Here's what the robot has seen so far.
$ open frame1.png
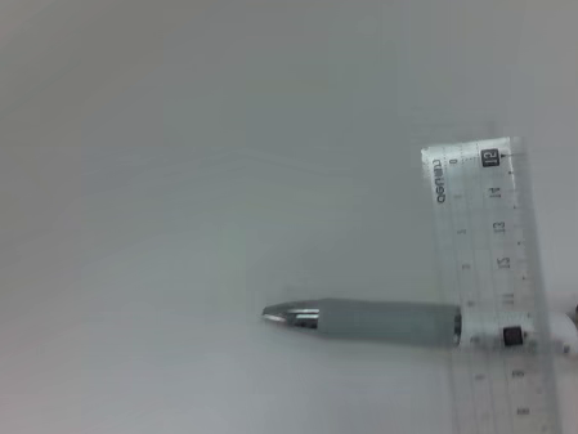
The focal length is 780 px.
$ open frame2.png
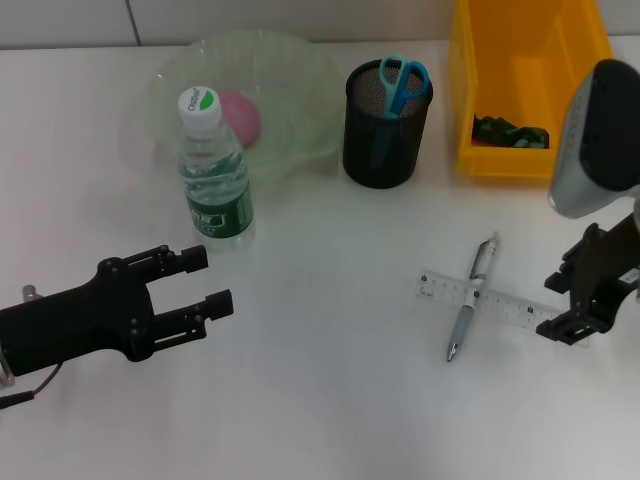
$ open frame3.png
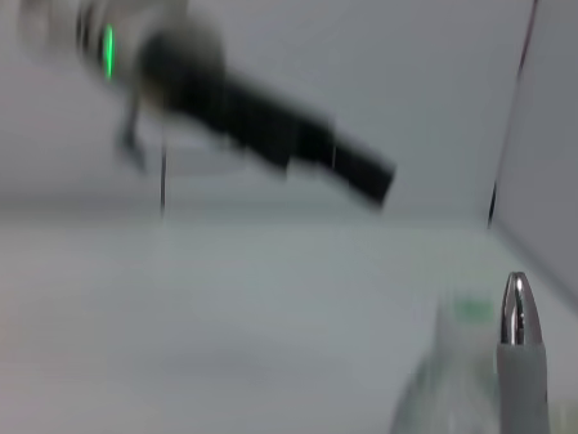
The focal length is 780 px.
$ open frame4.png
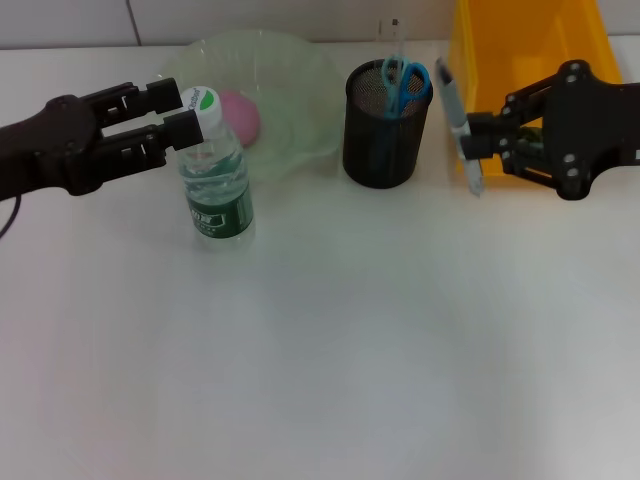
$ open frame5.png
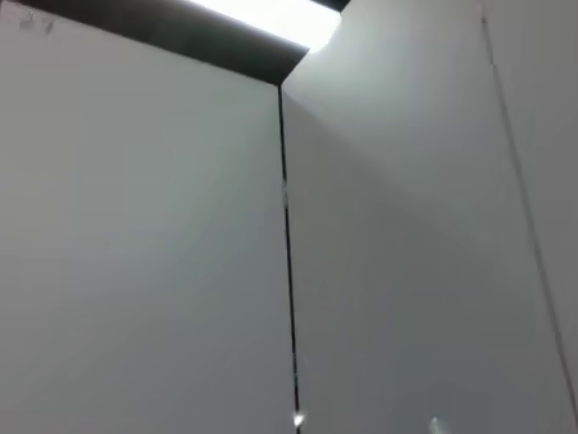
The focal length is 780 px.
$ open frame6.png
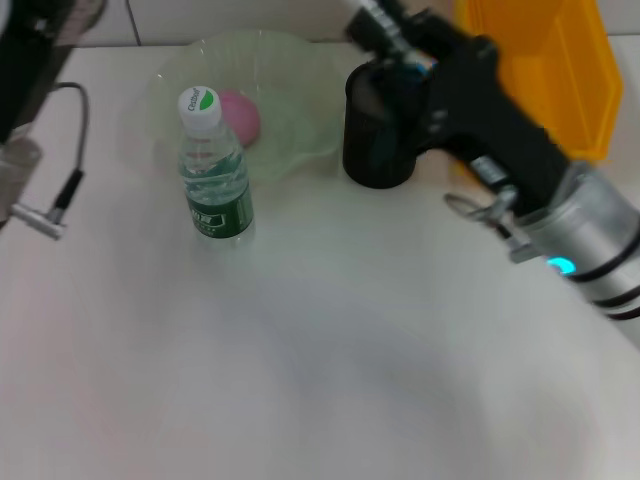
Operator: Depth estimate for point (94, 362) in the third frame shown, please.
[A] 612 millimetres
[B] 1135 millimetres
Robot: [A]
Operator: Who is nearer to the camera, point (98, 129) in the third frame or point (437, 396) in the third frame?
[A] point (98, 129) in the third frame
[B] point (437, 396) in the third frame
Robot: [B]
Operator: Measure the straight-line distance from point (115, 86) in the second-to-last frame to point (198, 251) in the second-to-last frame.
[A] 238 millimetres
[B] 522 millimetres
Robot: [A]
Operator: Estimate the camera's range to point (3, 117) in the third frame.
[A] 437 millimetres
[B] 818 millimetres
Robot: [B]
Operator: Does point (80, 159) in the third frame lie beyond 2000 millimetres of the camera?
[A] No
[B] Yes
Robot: [A]
